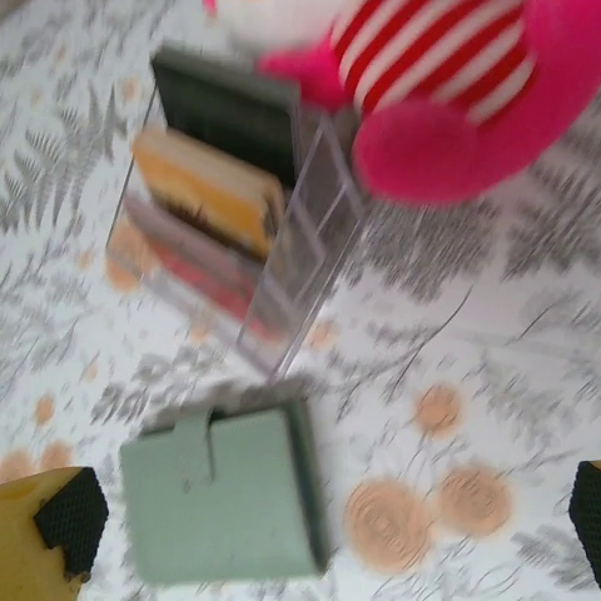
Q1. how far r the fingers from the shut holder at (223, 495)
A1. 15.4 cm

